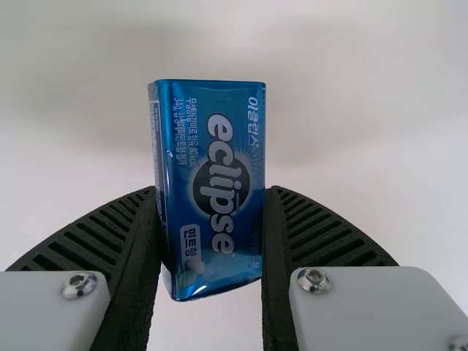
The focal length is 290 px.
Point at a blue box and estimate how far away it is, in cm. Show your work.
Pixel: (207, 122)
Edges: (206, 80), (206, 295)
Span in the image = 295 - 80 = 215 px
Physical span ≈ 7.2 cm
Depth = focal length × physical span / span in the image = 290 × 7.2 / 215 = 9.7 cm
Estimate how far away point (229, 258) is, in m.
0.10
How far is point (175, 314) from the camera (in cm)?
18.9
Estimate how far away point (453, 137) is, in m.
0.20
